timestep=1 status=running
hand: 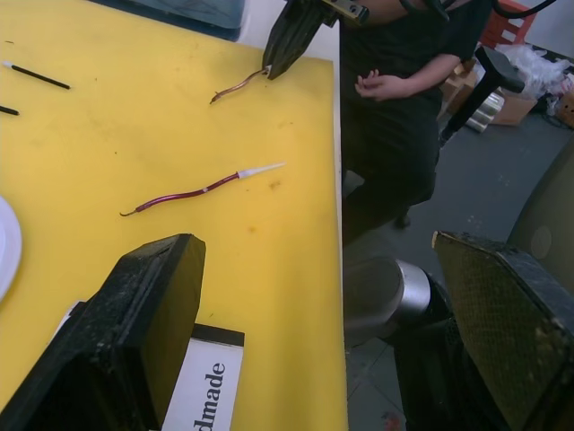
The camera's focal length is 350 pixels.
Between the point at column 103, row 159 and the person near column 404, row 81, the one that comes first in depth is the point at column 103, row 159.
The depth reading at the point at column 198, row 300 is 3.8 in.
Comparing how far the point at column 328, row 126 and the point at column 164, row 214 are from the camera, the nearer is the point at column 164, row 214.
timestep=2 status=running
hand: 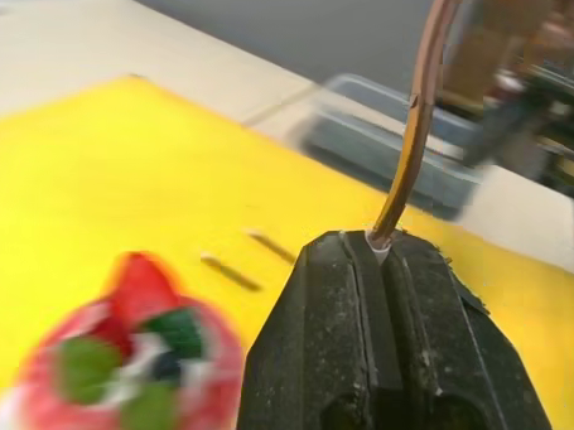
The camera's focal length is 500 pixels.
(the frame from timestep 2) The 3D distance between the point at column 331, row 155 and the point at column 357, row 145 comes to 1.3 in.
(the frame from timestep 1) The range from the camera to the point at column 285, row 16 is 13.3 in.
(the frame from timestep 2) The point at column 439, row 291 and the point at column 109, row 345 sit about 5.9 in from each other.
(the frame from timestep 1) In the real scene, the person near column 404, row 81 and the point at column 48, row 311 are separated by 37.0 in, point to point.
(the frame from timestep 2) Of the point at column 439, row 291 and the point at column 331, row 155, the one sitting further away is the point at column 331, row 155.
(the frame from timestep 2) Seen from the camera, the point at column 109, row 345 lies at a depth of 7.3 in.
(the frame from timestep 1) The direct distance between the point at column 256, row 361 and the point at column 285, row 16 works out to 12.1 in.
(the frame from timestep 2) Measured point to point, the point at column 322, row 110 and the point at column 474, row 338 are 18.4 in apart.
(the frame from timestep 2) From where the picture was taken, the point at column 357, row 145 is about 20.0 in away.
